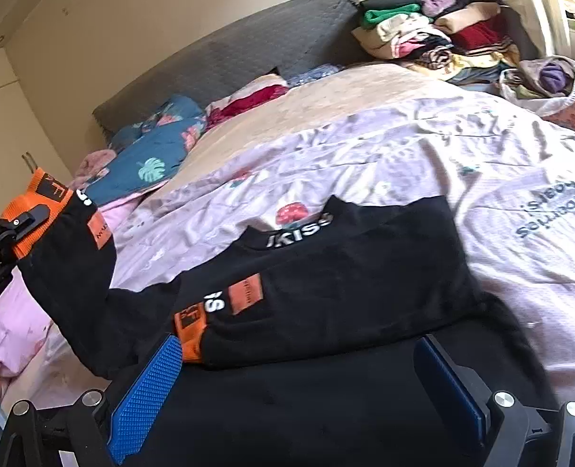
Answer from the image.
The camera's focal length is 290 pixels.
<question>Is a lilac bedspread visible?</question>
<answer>yes</answer>
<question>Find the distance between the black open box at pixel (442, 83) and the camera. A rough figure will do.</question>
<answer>no black open box visible</answer>
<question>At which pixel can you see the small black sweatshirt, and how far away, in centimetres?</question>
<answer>(348, 269), 31 cm</answer>
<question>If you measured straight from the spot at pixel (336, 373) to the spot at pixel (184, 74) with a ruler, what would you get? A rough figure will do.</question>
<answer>about 218 cm</answer>
